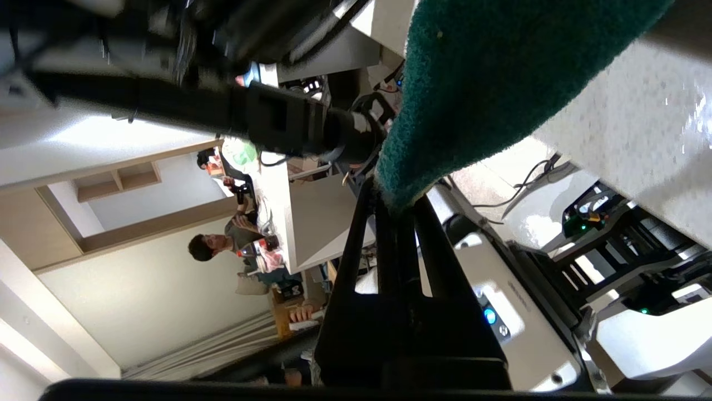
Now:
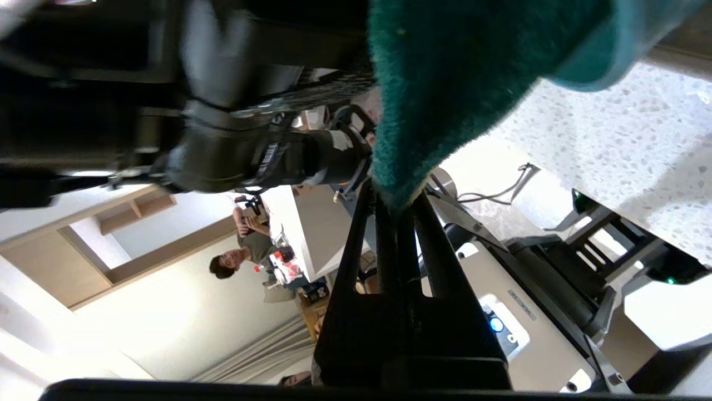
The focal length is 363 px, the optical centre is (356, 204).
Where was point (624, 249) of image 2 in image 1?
[602, 277]
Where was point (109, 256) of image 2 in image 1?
[83, 224]
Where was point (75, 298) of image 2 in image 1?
[41, 261]
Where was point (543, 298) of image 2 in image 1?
[538, 296]
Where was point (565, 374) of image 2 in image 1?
[553, 364]
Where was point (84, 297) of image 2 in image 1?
[51, 262]
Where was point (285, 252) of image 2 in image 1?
[269, 240]
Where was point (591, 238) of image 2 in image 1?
[575, 260]
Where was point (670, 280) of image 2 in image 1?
[643, 311]
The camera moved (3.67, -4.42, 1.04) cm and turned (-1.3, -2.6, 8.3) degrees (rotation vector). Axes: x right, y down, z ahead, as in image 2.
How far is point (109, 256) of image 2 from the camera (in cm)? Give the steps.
Match in image 1: (83, 224)
Lens distortion: small
With the camera's turn undone = (83, 224) rotated by (1.3, 2.6, -8.3) degrees = (113, 252)
Disparity in x = 113 - 109 = 4 px, too small to triangulate
Depth by eye ≈ 385.8 cm
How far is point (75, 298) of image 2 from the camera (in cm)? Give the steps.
Match in image 1: (41, 261)
Lens distortion: small
With the camera's turn undone = (41, 261) rotated by (1.3, 2.6, -8.3) degrees = (80, 293)
Disparity in x = 80 - 75 = 5 px, too small to triangulate
Depth by eye ≈ 353.5 cm
